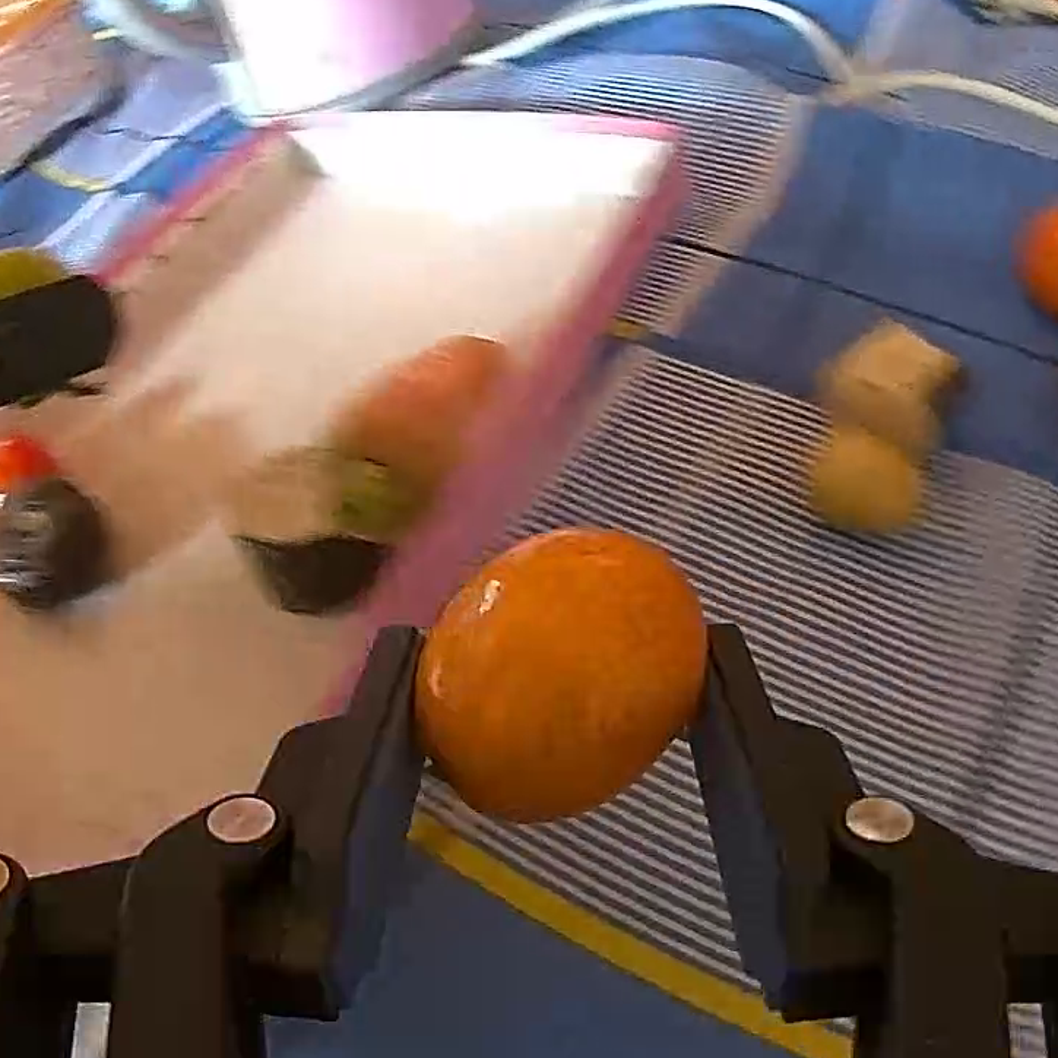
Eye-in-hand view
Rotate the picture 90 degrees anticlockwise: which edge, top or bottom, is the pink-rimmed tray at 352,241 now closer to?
bottom
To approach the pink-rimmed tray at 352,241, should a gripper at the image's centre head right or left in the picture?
left
